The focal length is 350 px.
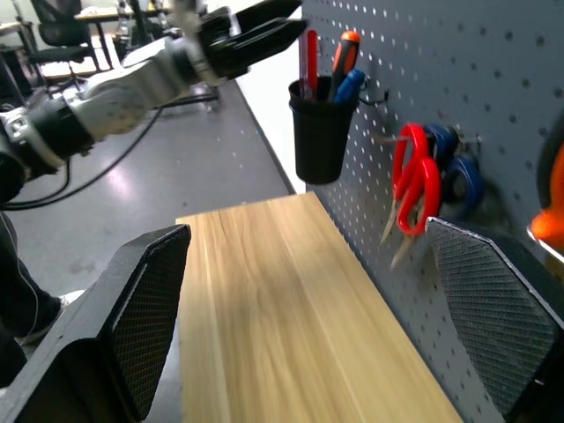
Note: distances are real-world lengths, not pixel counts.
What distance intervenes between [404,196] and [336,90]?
0.146 metres

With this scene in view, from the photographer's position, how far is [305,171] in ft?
1.461

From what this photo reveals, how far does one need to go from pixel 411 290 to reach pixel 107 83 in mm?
406

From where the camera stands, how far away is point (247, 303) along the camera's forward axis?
1.651ft

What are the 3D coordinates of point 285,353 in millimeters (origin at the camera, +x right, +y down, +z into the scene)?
(9, 179, 433)

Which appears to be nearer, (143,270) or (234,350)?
(143,270)

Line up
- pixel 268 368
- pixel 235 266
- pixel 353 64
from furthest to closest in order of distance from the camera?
pixel 235 266 > pixel 268 368 > pixel 353 64

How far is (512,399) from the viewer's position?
0.068m

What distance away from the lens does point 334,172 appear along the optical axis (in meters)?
0.437

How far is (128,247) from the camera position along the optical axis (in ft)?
0.262

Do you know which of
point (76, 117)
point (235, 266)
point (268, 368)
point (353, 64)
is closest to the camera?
point (76, 117)

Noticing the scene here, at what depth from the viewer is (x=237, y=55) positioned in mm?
315

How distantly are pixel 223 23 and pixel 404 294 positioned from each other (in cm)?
37.6

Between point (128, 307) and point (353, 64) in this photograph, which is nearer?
point (128, 307)

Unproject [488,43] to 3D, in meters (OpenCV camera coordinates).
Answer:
(0.151, -0.120, 0.247)

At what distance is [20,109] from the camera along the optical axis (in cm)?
34.2

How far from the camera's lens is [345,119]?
0.375 meters

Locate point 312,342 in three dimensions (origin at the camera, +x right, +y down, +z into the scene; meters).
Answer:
(0.044, 0.169, 0.444)

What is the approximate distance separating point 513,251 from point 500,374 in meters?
0.026

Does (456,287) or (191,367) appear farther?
(191,367)

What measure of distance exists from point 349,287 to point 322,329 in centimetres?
8.2

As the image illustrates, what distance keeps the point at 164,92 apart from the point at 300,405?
36.0 cm

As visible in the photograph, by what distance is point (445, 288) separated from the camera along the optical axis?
9.5 cm
